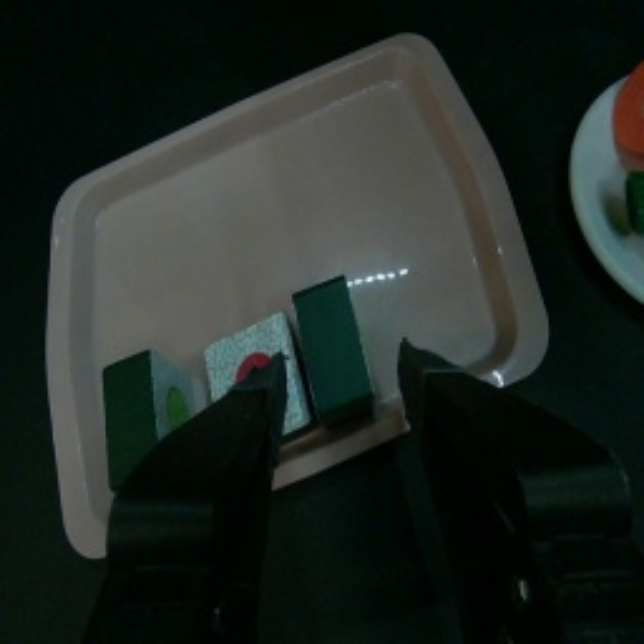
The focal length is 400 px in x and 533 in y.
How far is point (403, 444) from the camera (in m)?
0.176
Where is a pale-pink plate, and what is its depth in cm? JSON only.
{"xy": [227, 230], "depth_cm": 21.6}
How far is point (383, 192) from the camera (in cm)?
21.3
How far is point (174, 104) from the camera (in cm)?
25.1
